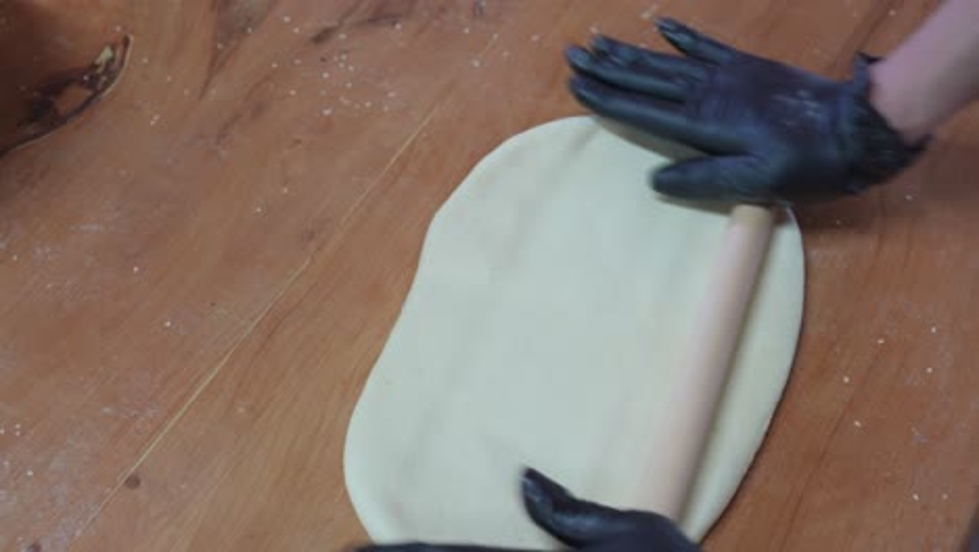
<question>Tell me if the black latex glove at x=743, y=120 would slide into a 63 millimeters opening without touching the sides.
(A) No
(B) Yes</question>
<answer>(A) No</answer>
<question>Tell me if the wooden rolling pin at x=708, y=356 would slide into a 50 millimeters opening without touching the sides.
(A) Yes
(B) No</question>
<answer>(A) Yes</answer>
<question>Tell me the distance between the black latex glove at x=743, y=120 and the wooden rolling pin at x=708, y=356.
(A) 249 millimeters
(B) 151 millimeters</question>
<answer>(B) 151 millimeters</answer>
<question>Can you tell how far the wooden rolling pin at x=708, y=356 is from the camera?
(A) 861 millimeters
(B) 1695 millimeters</question>
<answer>(A) 861 millimeters</answer>
<question>Tell me the distance from the camera to the black latex glove at x=743, y=120.
(A) 1909 millimeters
(B) 4013 millimeters
(C) 8435 millimeters
(D) 908 millimeters</question>
<answer>(D) 908 millimeters</answer>
